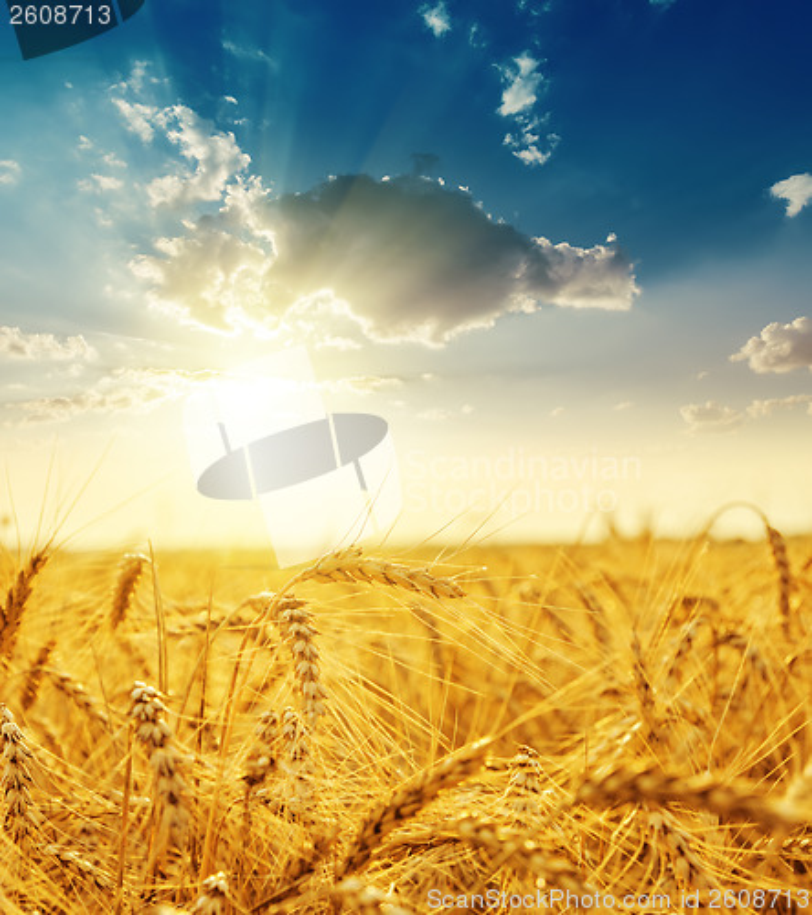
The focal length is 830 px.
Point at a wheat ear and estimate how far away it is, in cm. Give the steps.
Position in the image: (379, 573)
Endpoints: (306, 570), (463, 592)
Apparent size = √((463 − 306)² + (592 − 570)²) = 159 px
Physical size ≈ 8.5 cm
Depth = focal length × physical size / apparent size = 830 × 8.5 / 159 = 44.4 cm
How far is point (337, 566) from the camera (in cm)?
44.8
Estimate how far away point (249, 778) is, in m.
0.430
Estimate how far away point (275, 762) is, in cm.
43.8
